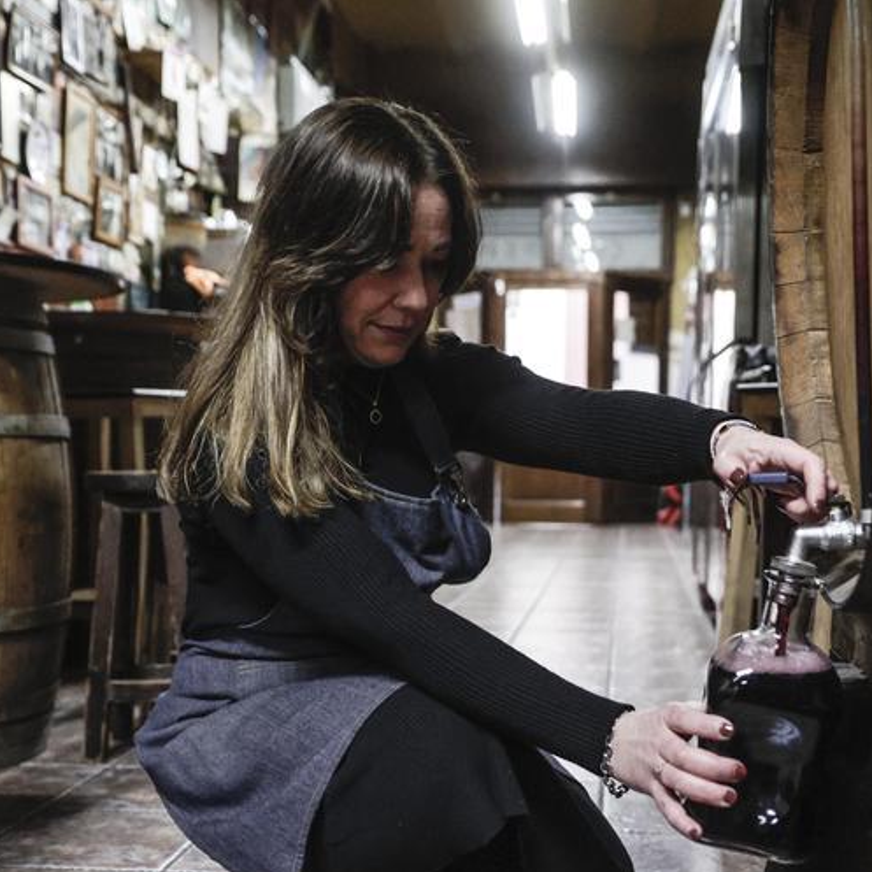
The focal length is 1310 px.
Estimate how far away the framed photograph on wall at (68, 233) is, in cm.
588.7
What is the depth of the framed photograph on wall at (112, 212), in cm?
639.5
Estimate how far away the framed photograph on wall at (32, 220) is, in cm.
552.3
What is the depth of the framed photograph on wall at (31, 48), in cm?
552.0
